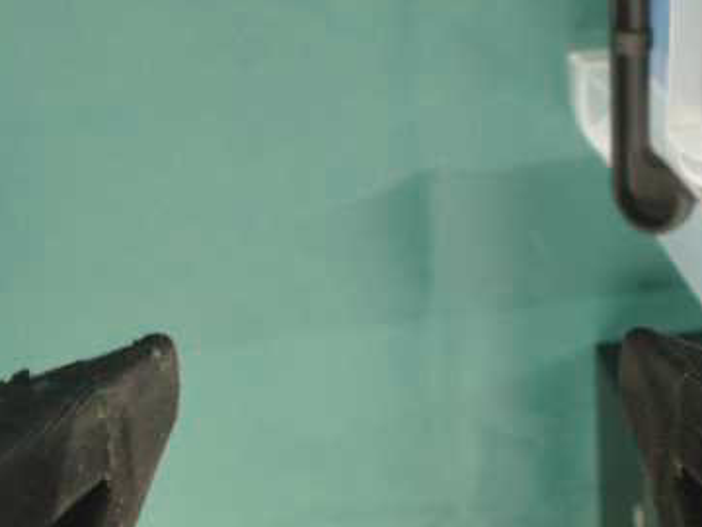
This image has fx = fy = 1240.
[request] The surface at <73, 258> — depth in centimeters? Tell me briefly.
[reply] 40.4 centimetres from the camera.
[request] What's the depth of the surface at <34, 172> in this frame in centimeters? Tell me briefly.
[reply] Approximately 39.1 centimetres.
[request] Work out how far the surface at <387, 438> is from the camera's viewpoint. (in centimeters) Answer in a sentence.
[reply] I'd say 44.3 centimetres.
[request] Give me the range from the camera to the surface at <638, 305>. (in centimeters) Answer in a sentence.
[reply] It's about 43.1 centimetres away.
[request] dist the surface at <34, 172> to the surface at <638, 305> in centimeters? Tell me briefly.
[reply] About 20.8 centimetres, straight-line.
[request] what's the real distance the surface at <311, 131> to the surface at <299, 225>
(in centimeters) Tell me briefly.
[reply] 3.2 centimetres or so.
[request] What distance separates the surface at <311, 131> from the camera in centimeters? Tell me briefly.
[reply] Close to 39.4 centimetres.
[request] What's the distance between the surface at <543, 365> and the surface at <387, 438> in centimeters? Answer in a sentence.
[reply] I get 6.1 centimetres.
